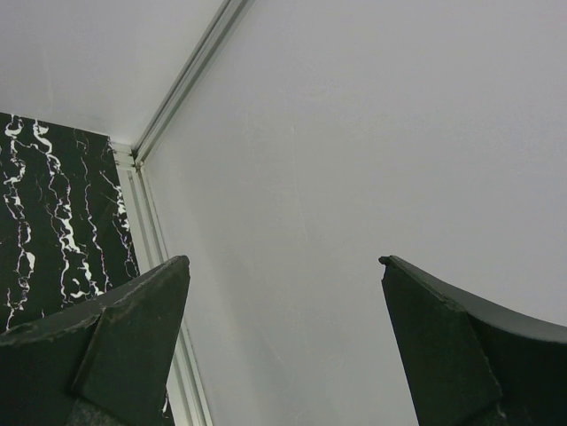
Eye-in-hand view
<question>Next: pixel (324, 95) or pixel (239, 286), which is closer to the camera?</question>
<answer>pixel (324, 95)</answer>
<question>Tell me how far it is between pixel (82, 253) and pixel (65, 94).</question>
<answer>28.3 cm</answer>
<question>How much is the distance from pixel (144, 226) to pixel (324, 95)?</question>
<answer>41.9 cm</answer>
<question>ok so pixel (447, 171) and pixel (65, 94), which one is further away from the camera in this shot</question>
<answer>pixel (65, 94)</answer>
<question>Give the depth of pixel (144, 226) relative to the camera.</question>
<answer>65.5 cm</answer>
